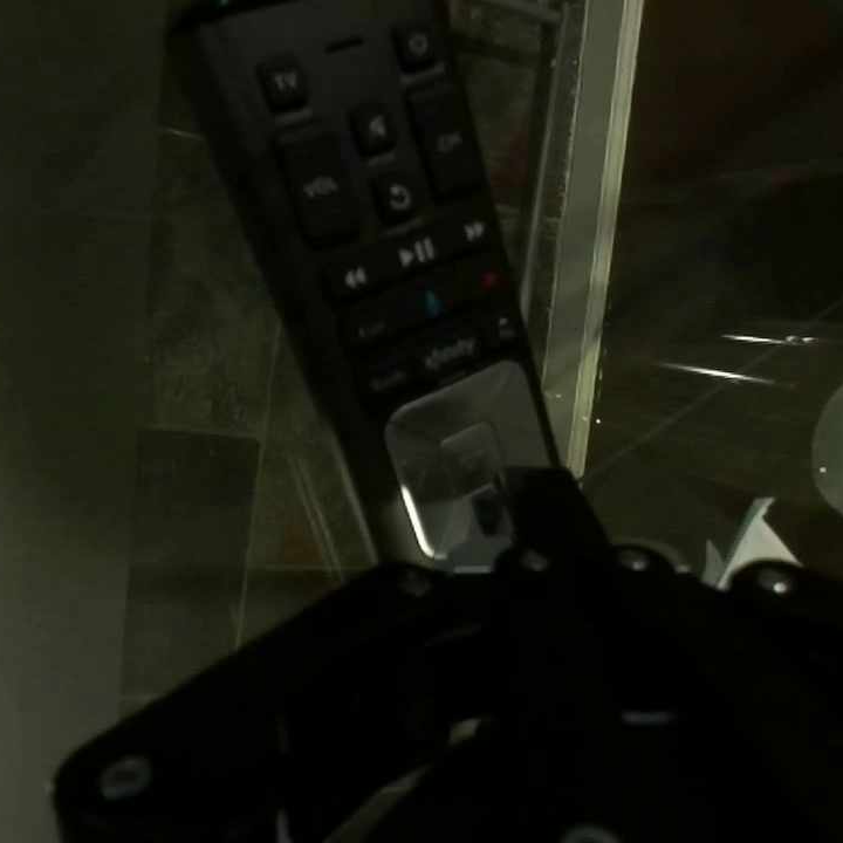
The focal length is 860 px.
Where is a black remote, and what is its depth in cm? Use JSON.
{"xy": [317, 77], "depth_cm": 14.9}
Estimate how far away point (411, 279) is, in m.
0.162
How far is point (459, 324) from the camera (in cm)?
16.6
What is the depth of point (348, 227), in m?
0.154
